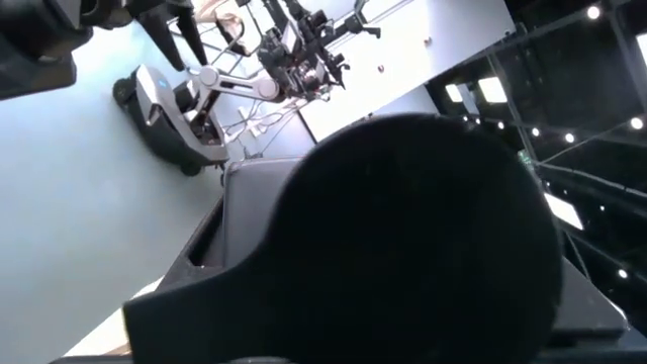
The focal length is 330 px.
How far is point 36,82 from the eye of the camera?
1.470 ft

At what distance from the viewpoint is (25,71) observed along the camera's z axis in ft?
1.415

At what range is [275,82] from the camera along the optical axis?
5.440ft

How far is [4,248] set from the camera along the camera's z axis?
87.1cm

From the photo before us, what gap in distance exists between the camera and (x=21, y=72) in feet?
1.403

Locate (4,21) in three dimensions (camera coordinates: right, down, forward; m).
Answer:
(-0.400, -0.197, 0.408)

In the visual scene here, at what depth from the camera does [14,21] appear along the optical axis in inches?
16.09

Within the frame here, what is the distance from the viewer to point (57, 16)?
412 millimetres

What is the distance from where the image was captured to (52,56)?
1.487 ft

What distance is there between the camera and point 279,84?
65.25 inches
